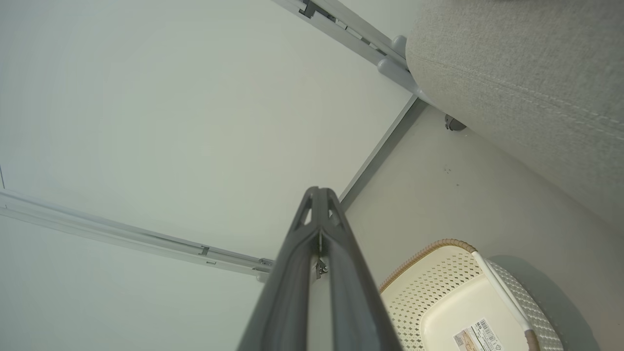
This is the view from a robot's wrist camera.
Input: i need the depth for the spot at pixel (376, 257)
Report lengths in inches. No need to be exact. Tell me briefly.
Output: 30 inches, roughly.
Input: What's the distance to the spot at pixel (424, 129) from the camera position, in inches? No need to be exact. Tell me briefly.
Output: About 30 inches.
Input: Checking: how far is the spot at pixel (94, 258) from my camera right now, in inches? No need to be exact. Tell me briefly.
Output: 30 inches.
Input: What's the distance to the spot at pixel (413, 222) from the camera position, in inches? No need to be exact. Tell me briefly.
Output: The camera is 26 inches from the spot at pixel (413, 222).
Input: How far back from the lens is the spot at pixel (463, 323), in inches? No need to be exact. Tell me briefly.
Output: That's 18 inches.
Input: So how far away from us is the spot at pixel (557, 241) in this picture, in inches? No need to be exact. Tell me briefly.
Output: It's roughly 15 inches from the lens.
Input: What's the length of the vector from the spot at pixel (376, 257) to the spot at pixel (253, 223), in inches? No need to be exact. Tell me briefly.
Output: roughly 20 inches
